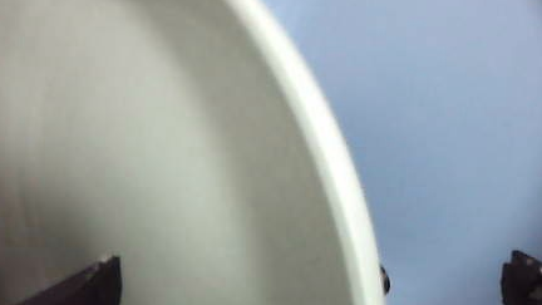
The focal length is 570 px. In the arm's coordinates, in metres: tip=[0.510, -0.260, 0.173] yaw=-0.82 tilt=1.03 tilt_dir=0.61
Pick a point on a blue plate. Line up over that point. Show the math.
Blue plate: pixel (486, 28)
Spot straight below the gripper: (315, 273)
Error right in the image ≈ 0.074 m
Error up in the image ≈ 0.121 m
Image right, in the arm's axes = (cos(yaw), sin(yaw)) = (cos(-0.82), sin(-0.82)) = (0.682, -0.731)
Image up, in the arm's axes = (-sin(yaw), cos(yaw)) = (0.731, 0.682)
Move = error right * image right + error up * image up = 0.074 * (0.682, -0.731) + 0.121 * (0.731, 0.682) = (0.139, 0.028) m
Goal = tip + move = (0.510, -0.260) + (0.139, 0.028) = (0.649, -0.232) m
Distance to move = sqrt(0.139^2 + 0.028^2) = 0.142 m
Lined up before moving (within 0.02 m)? 0.142 >= 0.02, so no
